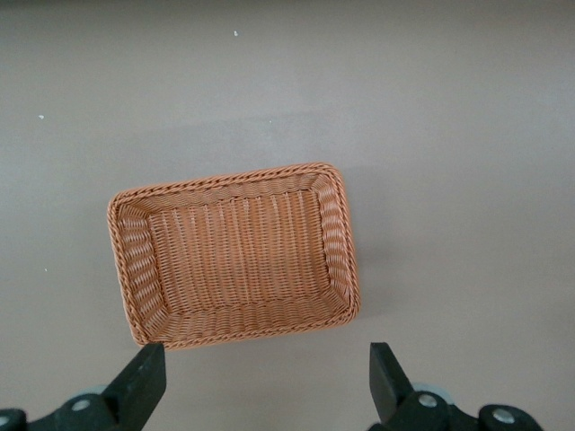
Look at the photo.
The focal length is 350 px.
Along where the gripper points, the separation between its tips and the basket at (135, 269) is 34.7 cm.
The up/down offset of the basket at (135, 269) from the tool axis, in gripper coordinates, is 4.3 cm down.
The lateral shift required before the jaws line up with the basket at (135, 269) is 22.0 cm to the left.
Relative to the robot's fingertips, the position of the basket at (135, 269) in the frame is higher.
